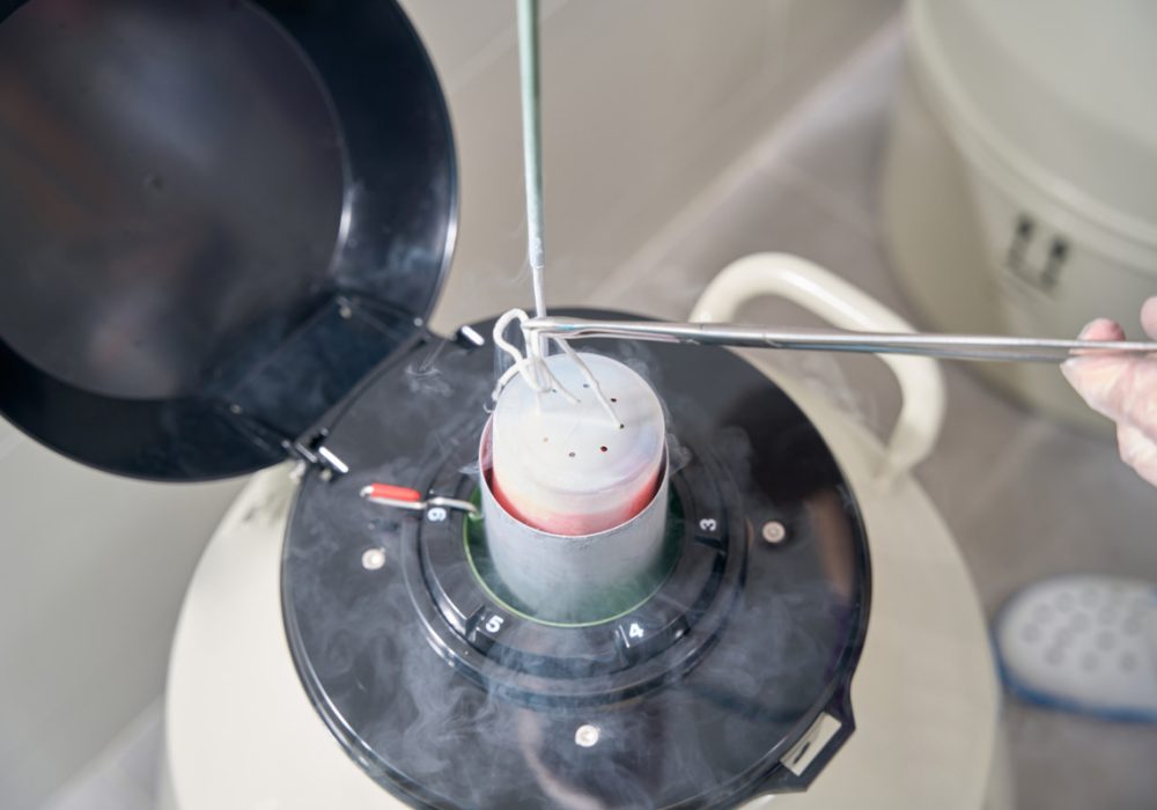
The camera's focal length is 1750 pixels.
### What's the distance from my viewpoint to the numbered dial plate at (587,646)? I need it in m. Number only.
0.647

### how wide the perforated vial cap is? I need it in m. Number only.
0.064

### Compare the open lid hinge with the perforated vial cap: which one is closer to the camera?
perforated vial cap

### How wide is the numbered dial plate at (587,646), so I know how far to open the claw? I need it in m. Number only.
0.118

